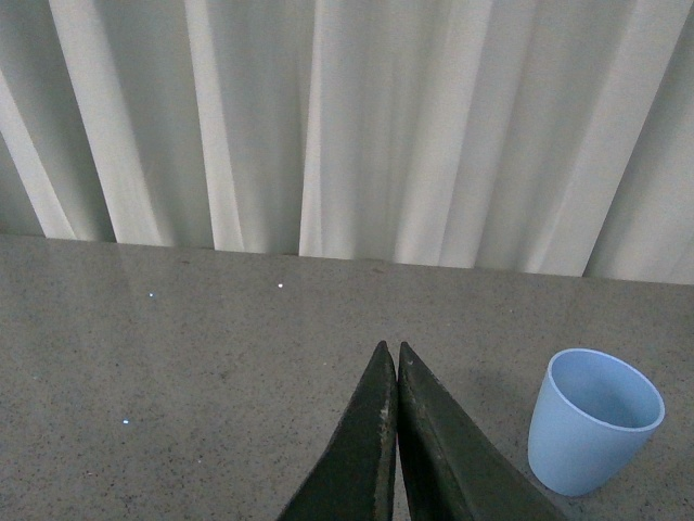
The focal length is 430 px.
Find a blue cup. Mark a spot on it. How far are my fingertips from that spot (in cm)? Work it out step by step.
Where the fingertips would meet: at (384, 358), depth ≈ 10.2 cm
Blue cup: at (591, 395), depth ≈ 35.1 cm
Forward = object depth - fingertip depth = 35.1 - 10.2 = 24.9 cm
Right of the fingertips ≈ 19.2 cm
Down from the fingertips ≈ 8.4 cm
Distance = √(forward² + right² + down²) = √(24.9² + 19.2² + 8.4²) = 32.5 cm
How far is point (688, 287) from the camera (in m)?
0.622
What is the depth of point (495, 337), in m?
0.519
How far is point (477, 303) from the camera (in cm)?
57.8
